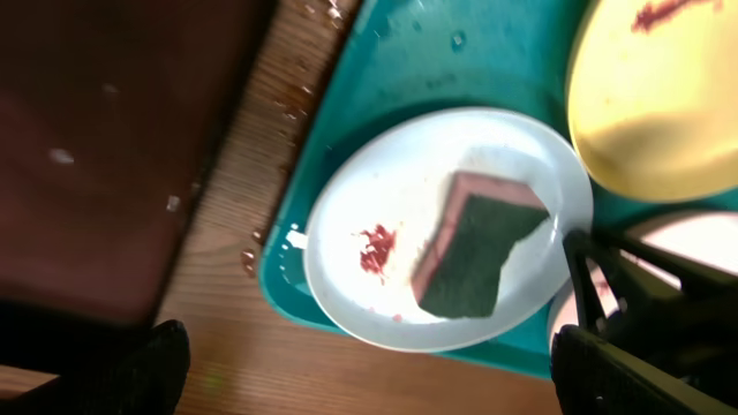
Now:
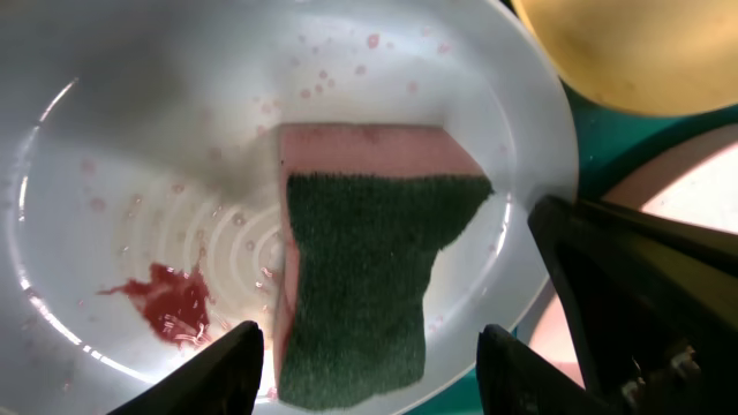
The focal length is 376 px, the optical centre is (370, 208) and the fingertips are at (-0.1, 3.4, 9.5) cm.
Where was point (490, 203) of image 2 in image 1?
[544, 227]
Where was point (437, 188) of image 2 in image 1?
[527, 211]
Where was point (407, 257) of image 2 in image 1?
[504, 240]
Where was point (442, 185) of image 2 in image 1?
[529, 210]
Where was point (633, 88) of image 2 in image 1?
[628, 184]
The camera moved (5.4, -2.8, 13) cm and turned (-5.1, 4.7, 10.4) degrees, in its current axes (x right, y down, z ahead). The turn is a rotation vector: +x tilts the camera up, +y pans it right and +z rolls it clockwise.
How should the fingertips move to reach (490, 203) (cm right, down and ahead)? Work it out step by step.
Same point in image 1: (544, 227)
Lens distortion: small
Without the rotation = (544, 227) rotated by (5.1, -4.7, -10.4) degrees = (506, 166)
Disparity in y = 166 − 203 = -37 px
Pixels from centre = 166 − 208 = -42 px
Depth = (focal length × move down − pixels from centre × move ahead) / disparity = (376 × (-2.8) − (-42) × 13) / (-37) = (-1052.8 − (-546)) / (-37) = -506.8 / (-37) = 13.7 cm
Right of the camera = (x − centre x) × depth / focal length = (490 − 370) × 13.7 / 376 = 4.4 cm
Down from the camera = (y − centre y) × depth / focal length = (203 − 208) × 13.7 / 376 = -0.2 cm
Offset = (right, down, depth) − fingertips = (4.4, -0.2, 13.7) − (-0.1, 3.4, 9.5) = (4.5, -3.6, 4.2) cm
Would the fingertips close on that exact spot? no
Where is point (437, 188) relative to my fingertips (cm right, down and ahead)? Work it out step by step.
Same point in image 1: (527, 211)
Lens distortion: small
Without the rotation = (527, 211) rotated by (5.1, -4.7, -10.4) degrees = (488, 153)
Disparity in x = 488 − 437 = 51 px
Pixels from centre = 488 − 370 = 118 px
Depth = (focal length × move right − pixels from centre × move ahead) / disparity = (376 × 5.4 − 118 × 13) / 51 = (2030.4 − 1534) / 51 = 496.4 / 51 = 9.7 cm
Right of the camera = (x − centre x) × depth / focal length = (437 − 370) × 9.7 / 376 = 1.7 cm
Down from the camera = (y − centre y) × depth / focal length = (188 − 208) × 9.7 / 376 = -0.5 cm
Offset = (right, down, depth) − fingertips = (1.7, -0.5, 9.7) − (-0.1, 3.4, 9.5) = (1.8, -3.9, 0.2) cm
Would the fingertips close on that exact spot? no
